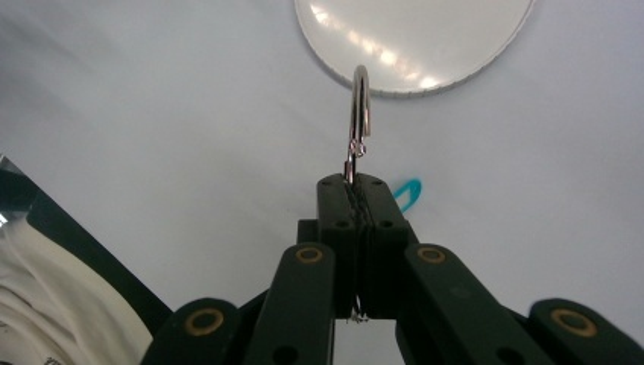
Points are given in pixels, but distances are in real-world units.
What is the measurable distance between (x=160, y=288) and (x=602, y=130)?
0.37 metres

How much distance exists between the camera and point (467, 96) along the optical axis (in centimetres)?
23.7

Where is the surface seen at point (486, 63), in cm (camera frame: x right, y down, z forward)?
(11.2, -8.1, 22.2)

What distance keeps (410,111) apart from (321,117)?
6.8 centimetres

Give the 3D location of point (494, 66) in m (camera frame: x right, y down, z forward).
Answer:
(0.122, -0.082, 0.232)

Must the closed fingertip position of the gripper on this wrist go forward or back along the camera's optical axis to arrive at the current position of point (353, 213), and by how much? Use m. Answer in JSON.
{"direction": "back", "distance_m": 0.020}

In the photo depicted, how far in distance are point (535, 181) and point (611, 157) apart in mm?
48

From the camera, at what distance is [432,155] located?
24.3 centimetres

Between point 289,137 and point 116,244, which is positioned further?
point 116,244

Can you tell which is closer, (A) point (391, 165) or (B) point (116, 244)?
(A) point (391, 165)

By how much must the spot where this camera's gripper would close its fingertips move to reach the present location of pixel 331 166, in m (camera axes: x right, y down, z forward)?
(-0.001, -0.019, 0.147)

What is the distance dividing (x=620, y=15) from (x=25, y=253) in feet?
2.04

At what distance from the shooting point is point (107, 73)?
0.995ft

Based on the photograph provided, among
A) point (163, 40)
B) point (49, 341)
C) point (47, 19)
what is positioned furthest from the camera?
point (49, 341)

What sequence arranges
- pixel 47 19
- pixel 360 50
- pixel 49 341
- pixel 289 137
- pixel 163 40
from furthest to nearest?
pixel 49 341
pixel 47 19
pixel 163 40
pixel 289 137
pixel 360 50

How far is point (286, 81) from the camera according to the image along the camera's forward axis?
0.27 metres

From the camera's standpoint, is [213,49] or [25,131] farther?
[25,131]

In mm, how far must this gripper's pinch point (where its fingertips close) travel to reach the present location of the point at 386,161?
145

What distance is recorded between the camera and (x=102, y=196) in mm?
308

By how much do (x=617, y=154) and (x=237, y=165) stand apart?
273 mm

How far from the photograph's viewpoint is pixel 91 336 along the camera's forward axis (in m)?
0.37

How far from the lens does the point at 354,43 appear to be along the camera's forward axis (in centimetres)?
24.1

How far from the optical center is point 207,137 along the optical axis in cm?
28.3

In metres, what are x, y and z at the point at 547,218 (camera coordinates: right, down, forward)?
(0.157, 0.025, 0.228)

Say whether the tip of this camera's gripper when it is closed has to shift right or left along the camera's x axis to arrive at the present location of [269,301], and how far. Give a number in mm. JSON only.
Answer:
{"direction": "left", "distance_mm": 18}

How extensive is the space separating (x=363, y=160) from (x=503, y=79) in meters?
0.11

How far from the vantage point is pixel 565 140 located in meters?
0.22
